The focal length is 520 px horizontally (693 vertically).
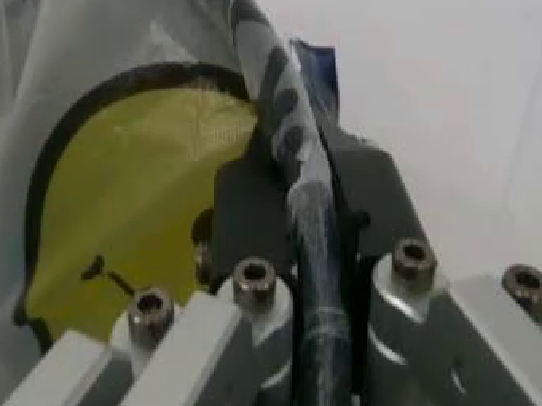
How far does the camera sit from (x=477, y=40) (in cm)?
34.3

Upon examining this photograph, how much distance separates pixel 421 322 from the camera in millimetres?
89

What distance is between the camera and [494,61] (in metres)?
0.347

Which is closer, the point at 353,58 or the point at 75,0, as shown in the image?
the point at 75,0

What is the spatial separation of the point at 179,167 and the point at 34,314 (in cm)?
5.9

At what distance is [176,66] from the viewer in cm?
13.6

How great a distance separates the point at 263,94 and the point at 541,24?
11.47 inches

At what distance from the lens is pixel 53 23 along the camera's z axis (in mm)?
148

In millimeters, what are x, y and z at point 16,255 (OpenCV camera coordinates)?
(-77, 12, 153)

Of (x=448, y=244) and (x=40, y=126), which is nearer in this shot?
(x=40, y=126)

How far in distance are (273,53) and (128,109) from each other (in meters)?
0.045

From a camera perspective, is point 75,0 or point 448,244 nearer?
point 75,0

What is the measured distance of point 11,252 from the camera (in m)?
0.154

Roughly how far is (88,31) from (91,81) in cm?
1.2

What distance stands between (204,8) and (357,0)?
223 millimetres

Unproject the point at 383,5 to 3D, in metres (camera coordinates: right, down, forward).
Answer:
(0.073, -0.097, 0.336)

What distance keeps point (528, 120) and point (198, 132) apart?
299 mm

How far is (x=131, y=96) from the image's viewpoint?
0.139 metres

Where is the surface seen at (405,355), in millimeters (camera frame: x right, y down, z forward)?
(23, 19, 93)

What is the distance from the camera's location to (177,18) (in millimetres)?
137

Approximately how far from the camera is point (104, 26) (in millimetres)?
143
